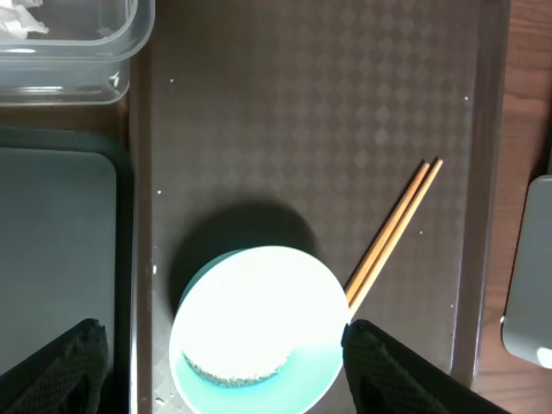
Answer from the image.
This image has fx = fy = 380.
Hey, in this wrist-cam shot, is the bowl located at x=255, y=316 down or up from the chopsticks located at x=393, y=230?
(A) down (B) up
Answer: (A) down
For the bowl located at x=255, y=316 to come in line with the fixed gripper, does it have to move right?
(A) No (B) Yes
Answer: (A) No
Would translating the gripper in the image's +x direction increase its horizontal distance from the chopsticks located at x=393, y=230?
(A) No (B) Yes
Answer: (A) No
